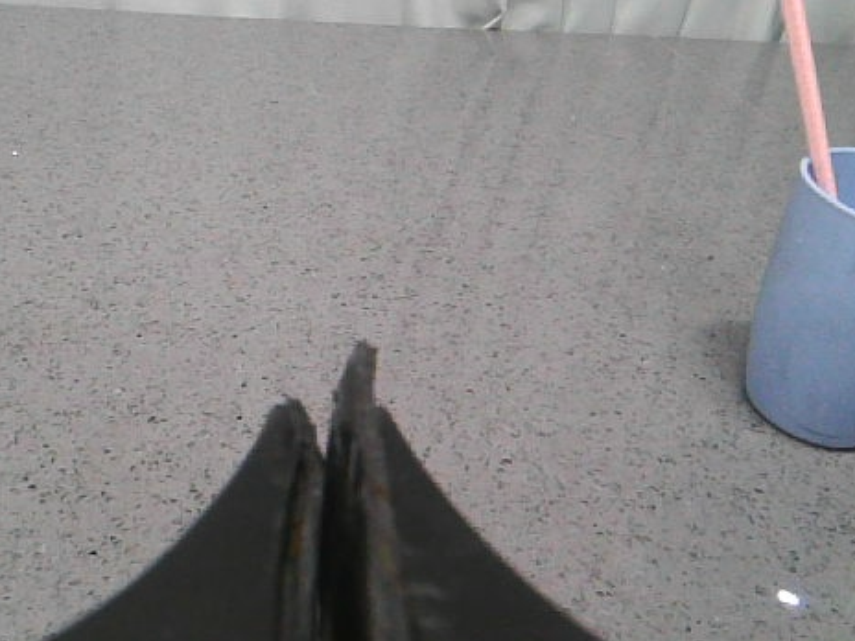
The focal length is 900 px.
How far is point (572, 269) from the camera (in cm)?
47.3
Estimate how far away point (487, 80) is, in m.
0.71
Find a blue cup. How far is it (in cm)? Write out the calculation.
Pixel: (839, 328)
Edges: (836, 150), (836, 446)
Size in the image = 446 − 150 = 296 px
Real size ≈ 11.9 cm
Depth = focal length × real size ÷ size in the image = 900 × 11.9 ÷ 296 = 36.2 cm
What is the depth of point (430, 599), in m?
0.07
